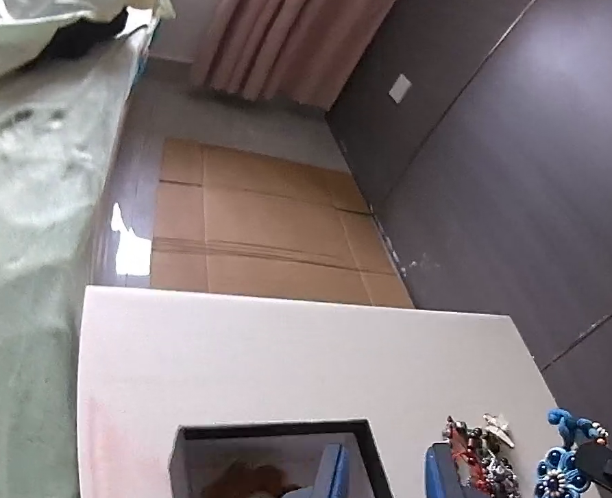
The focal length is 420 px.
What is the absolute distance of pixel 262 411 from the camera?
0.26m

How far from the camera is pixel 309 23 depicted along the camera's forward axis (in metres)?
1.40

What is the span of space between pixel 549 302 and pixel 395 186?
65.5 centimetres

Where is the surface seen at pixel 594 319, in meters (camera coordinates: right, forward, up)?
(0.530, 0.641, -0.108)

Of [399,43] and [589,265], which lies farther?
[399,43]

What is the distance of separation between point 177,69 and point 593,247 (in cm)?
152.9

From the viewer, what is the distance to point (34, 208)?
311 millimetres

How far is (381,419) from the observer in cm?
28.4

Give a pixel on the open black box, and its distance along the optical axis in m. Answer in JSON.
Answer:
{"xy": [380, 487], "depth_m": 0.188}

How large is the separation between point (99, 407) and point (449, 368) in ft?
0.94

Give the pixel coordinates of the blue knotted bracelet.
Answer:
(562, 476)

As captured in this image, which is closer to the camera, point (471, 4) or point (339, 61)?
point (471, 4)

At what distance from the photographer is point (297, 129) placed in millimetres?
1645

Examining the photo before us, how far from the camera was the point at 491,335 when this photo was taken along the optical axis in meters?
0.41

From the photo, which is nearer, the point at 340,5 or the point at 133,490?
the point at 133,490

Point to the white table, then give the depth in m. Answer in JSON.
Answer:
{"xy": [271, 364], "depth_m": 0.285}

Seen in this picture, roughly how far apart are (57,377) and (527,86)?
104.5 centimetres

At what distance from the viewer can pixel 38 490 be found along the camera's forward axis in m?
0.17

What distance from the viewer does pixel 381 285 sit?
3.688ft

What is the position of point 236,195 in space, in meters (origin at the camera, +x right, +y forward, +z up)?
(-0.197, 1.185, 0.156)
